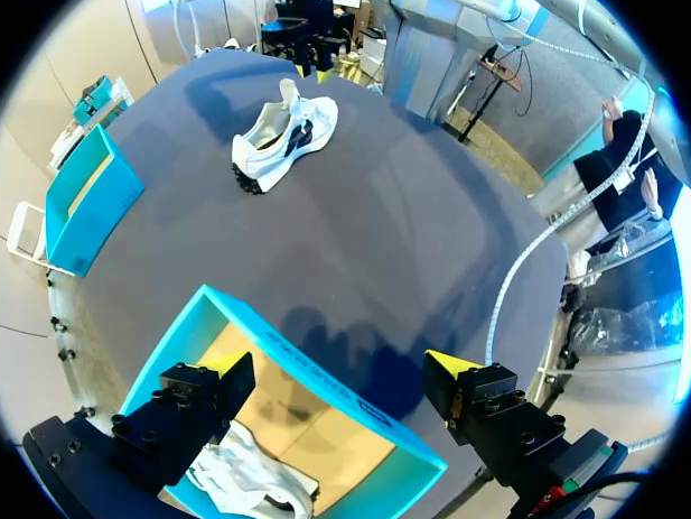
Is the gap between the camera and the point at (264, 128) smaller than 20 cm? Format: JSON -> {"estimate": false}
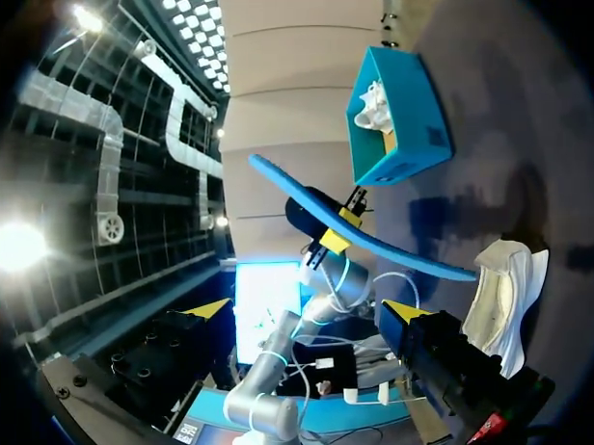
Is the gap between the camera and the point at (289, 209) smaller than 50 cm? Format: JSON -> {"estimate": true}
